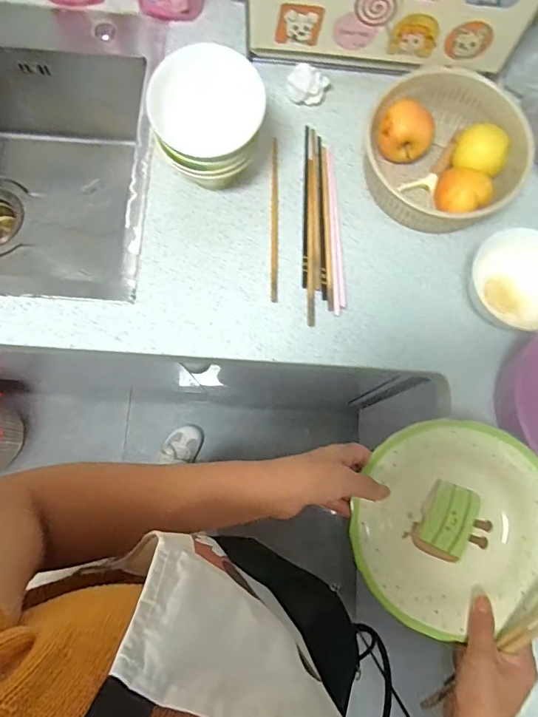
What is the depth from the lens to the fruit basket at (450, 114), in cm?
60.5
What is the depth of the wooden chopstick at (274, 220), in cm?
62.1
